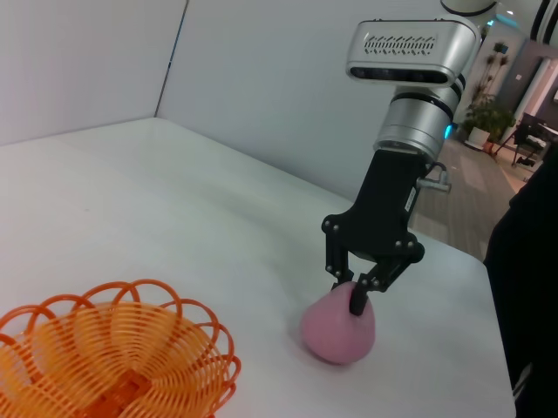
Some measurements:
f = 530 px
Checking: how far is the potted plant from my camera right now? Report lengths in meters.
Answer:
4.276 m.
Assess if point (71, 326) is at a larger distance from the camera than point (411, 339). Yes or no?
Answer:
No.
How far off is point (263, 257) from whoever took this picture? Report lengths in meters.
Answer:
0.567 m.
